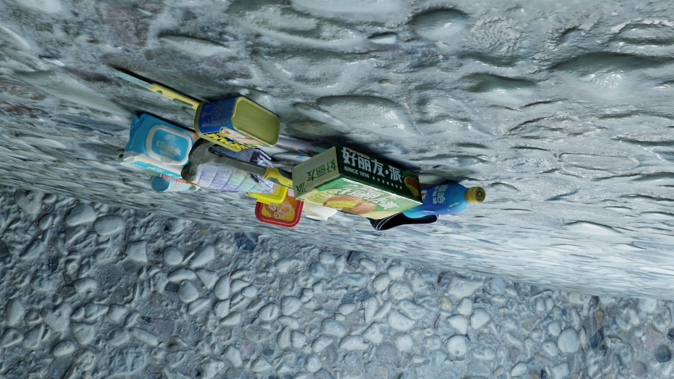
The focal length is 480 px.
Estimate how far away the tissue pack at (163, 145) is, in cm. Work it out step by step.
Edges: (129, 135), (188, 157)
Physical size across the line of sight ≈ 11.6 cm
Size in the image = √((188 - 129)² + (157 - 135)²) = 63 px
Depth = focal length × physical size / size in the image = 480 × 11.6 / 63 = 88.4 cm
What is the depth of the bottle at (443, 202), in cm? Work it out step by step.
Edges: (404, 210), (478, 203)
Physical size across the line of sight ≈ 14.8 cm
Size in the image = √((478 - 404)² + (210 - 203)²) = 74 px
Depth = focal length × physical size / size in the image = 480 × 14.8 / 74 = 96.0 cm
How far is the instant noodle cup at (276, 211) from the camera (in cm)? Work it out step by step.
Edges: (255, 206), (303, 206)
Physical size across the line of sight ≈ 12.3 cm
Size in the image = 303 - 255 = 48 px
Depth = focal length × physical size / size in the image = 480 × 12.3 / 48 = 123.0 cm
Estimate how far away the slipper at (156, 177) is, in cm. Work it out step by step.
Edges: (118, 157), (197, 190)
Physical size across the line of sight ≈ 22.9 cm
Size in the image = √((197 - 118)² + (190 - 157)²) = 86 px
Depth = focal length × physical size / size in the image = 480 × 22.9 / 86 = 127.8 cm
